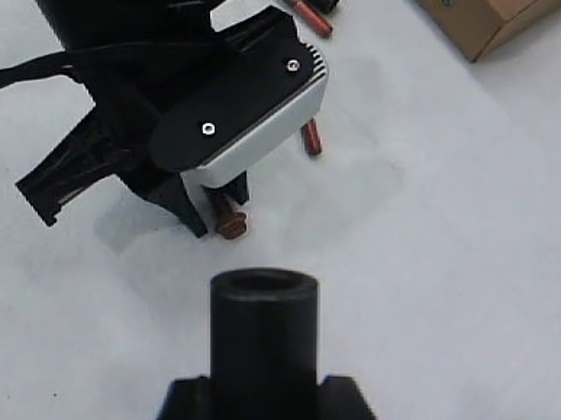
### So how far away from us is the black sleeve at x=264, y=372 in this picture? Measure in mm. No need to be exact. Reply in plain English.
Measured from the camera, the black sleeve at x=264, y=372 is 107 millimetres away.

### So how far away from us is the box at x=466, y=2 in this picture? Measure in mm. No need to be exact. Reply in plain English.
Measured from the camera, the box at x=466, y=2 is 458 millimetres away.

### So how far away from us is pixel x=145, y=129 in this picture? Measure in mm. No need to be exact. Reply in plain English.
Measured from the camera, pixel x=145, y=129 is 284 millimetres away.

### So how far away from us is pixel x=263, y=222 in this picture? Measure in mm. No need to be exact. Reply in plain English.
Measured from the camera, pixel x=263, y=222 is 431 millimetres away.

### So how far away from us is pixel x=492, y=336 in this picture? Measure in mm. No need to be exact. Reply in plain English.
Measured from the camera, pixel x=492, y=336 is 429 millimetres away.

